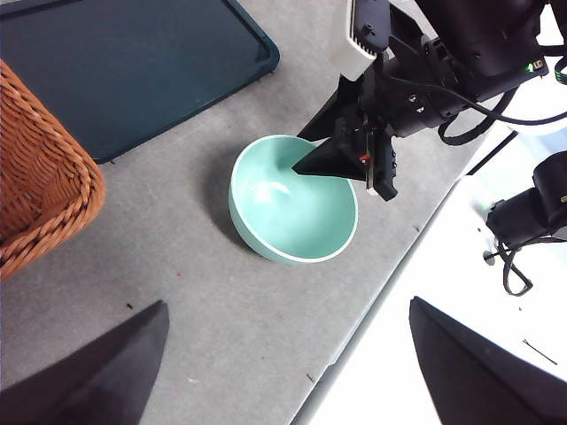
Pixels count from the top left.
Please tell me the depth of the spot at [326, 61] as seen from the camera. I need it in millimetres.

522 millimetres

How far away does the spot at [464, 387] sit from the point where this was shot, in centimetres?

8.9 centimetres

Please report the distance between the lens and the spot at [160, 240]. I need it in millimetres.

333 millimetres

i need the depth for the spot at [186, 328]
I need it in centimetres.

31.5 centimetres

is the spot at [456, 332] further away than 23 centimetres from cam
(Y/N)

N

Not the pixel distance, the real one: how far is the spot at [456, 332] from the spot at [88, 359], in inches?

3.3 inches

